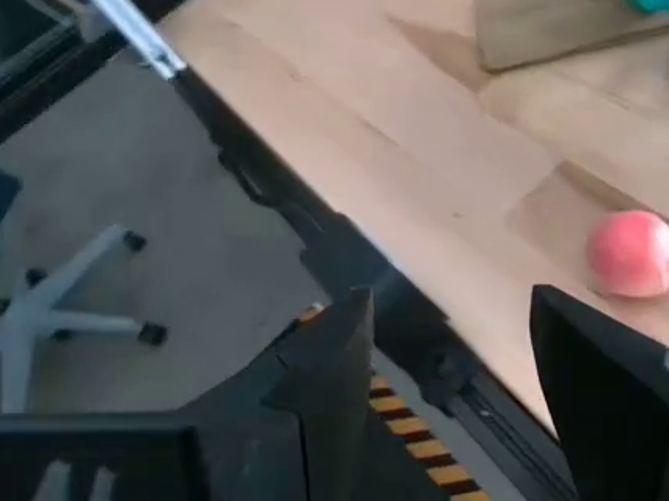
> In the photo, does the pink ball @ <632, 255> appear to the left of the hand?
nope
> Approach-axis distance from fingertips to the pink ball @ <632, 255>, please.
The pink ball @ <632, 255>: 0.067 m.
